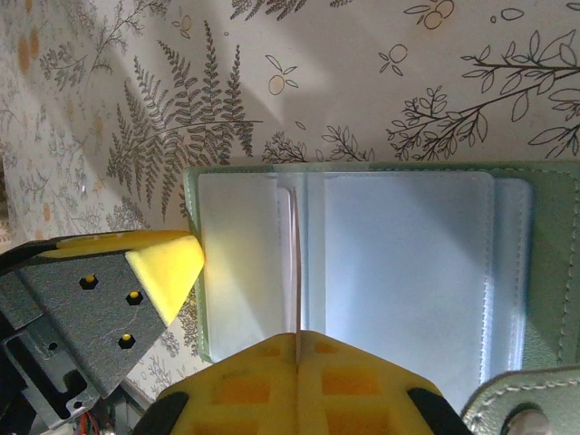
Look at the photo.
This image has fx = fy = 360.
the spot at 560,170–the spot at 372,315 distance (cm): 7.0
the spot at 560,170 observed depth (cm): 8.6
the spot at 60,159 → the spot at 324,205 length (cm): 30.1
